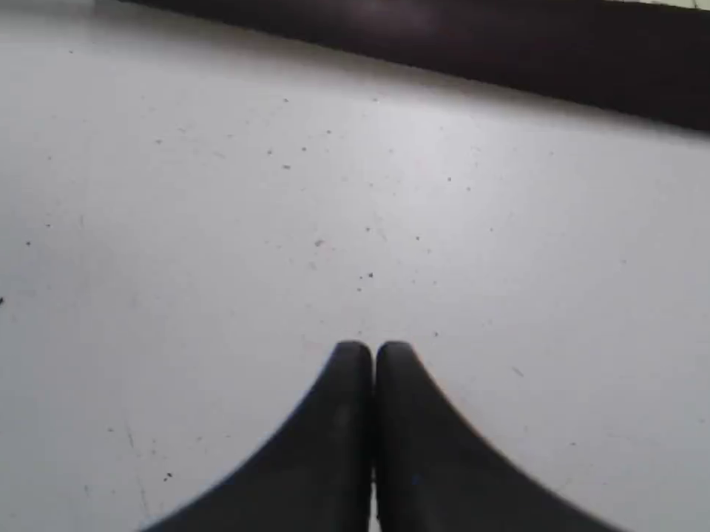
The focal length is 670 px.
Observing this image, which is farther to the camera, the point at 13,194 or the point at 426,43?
the point at 13,194

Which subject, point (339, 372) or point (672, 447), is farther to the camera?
point (672, 447)

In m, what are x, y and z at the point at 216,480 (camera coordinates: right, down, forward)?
(-0.035, 0.054, 0.173)

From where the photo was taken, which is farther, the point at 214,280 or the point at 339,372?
the point at 214,280

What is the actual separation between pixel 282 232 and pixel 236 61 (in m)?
0.05

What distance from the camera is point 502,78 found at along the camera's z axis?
0.16 meters

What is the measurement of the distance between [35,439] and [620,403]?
0.492 ft

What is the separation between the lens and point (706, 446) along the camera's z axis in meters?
0.15

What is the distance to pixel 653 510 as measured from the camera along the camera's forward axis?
15.0 cm

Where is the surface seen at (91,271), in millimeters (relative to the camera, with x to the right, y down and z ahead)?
(-73, 1, 187)

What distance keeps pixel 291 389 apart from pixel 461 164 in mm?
72

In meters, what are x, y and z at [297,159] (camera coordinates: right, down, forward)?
(-0.015, -0.029, 0.178)

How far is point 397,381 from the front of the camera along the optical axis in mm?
98

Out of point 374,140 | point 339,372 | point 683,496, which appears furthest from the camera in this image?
point 374,140

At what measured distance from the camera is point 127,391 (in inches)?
7.11

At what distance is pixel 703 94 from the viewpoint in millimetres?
153

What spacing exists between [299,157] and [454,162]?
41 mm

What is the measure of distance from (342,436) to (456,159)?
103mm

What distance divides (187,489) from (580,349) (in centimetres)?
10.4

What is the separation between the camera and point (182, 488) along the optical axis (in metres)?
0.17

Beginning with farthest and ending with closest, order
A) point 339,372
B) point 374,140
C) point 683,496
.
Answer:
point 374,140, point 683,496, point 339,372

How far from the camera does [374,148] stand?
174 mm

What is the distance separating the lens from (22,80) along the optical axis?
0.655 ft
